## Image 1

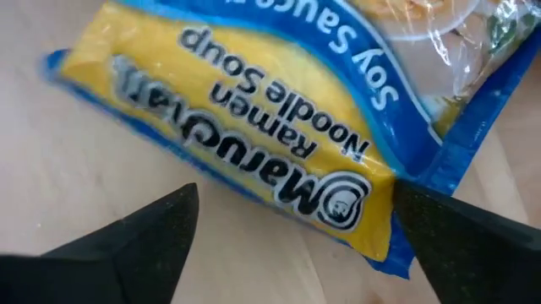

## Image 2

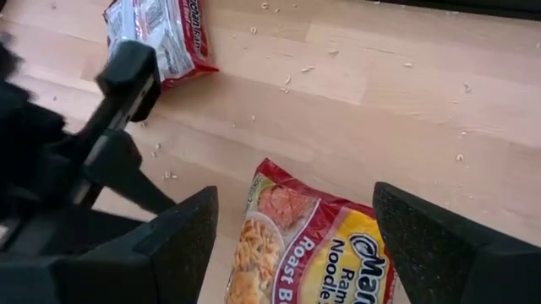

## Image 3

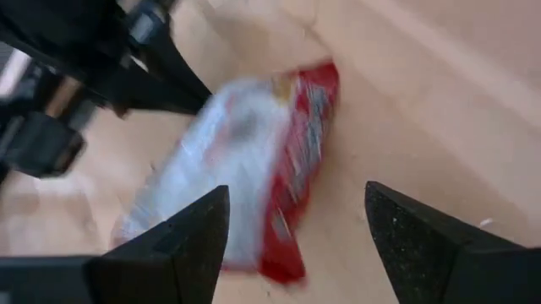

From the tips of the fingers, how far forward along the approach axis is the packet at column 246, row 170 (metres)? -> 0.042
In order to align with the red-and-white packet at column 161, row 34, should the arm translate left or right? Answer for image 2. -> left
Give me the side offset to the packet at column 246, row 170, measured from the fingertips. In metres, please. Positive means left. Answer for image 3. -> +0.024
